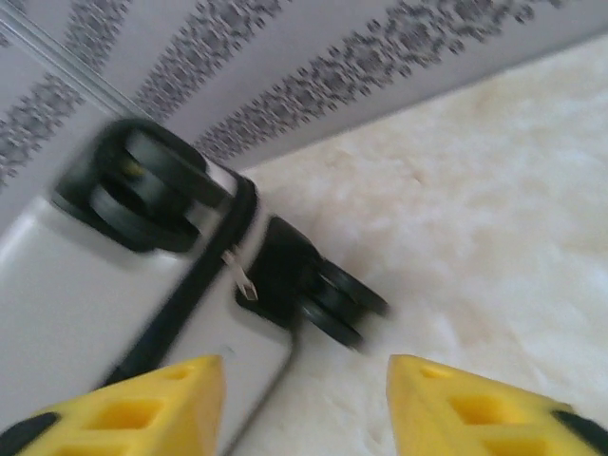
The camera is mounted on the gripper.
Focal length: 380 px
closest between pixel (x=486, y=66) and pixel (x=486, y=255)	pixel (x=486, y=255)
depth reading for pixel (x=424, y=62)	0.376m
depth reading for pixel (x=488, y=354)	0.205m
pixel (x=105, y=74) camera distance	0.680m
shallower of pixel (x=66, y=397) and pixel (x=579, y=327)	pixel (x=579, y=327)
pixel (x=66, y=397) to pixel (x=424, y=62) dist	0.410m
